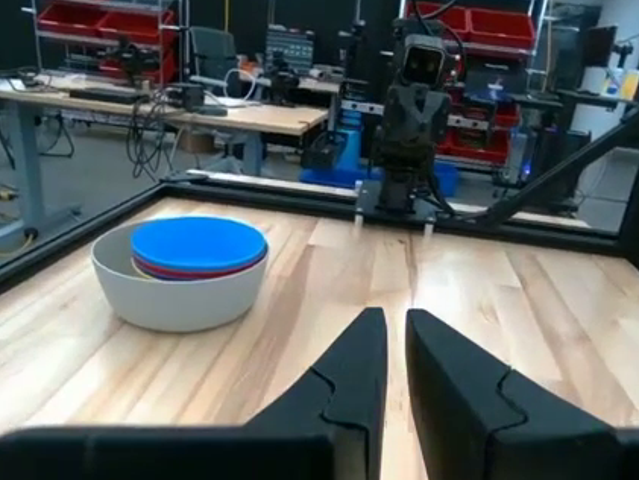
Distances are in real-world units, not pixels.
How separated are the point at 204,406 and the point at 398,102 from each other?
1.229ft

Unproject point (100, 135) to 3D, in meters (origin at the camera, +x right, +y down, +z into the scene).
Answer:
(-2.075, -0.991, 4.839)

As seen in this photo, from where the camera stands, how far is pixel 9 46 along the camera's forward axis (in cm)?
406.8

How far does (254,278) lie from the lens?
0.447 meters

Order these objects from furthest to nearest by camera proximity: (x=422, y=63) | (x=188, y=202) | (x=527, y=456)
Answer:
1. (x=188, y=202)
2. (x=422, y=63)
3. (x=527, y=456)

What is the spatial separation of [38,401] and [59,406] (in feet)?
0.053

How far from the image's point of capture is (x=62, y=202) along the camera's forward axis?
3.110m

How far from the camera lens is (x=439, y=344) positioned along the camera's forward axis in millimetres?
85

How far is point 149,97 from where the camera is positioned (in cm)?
241.2

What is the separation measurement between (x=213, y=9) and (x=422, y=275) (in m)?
4.310

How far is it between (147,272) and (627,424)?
0.411 metres

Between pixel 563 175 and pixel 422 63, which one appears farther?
pixel 563 175

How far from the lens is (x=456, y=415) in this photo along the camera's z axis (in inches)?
2.79

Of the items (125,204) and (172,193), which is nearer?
(125,204)

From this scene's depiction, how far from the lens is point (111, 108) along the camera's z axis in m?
2.283

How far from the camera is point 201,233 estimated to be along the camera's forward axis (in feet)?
1.667

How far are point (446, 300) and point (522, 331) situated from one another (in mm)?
89

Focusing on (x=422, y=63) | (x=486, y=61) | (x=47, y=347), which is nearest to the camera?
(x=47, y=347)

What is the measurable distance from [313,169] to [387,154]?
2106 millimetres

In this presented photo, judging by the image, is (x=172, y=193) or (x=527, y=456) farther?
(x=172, y=193)

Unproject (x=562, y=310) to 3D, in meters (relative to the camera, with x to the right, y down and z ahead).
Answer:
(0.274, 0.080, 0.534)

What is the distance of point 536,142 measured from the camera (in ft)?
13.362

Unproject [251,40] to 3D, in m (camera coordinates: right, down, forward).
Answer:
(-0.579, -1.715, 4.293)
